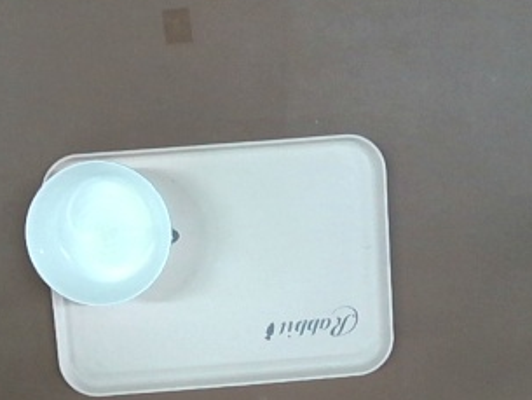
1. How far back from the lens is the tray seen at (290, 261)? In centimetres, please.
about 61.5 centimetres
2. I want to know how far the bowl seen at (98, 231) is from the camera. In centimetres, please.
about 59.1 centimetres
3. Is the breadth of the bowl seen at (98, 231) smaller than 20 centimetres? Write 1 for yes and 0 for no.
1
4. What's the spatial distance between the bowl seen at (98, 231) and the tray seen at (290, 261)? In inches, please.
about 6.8 inches
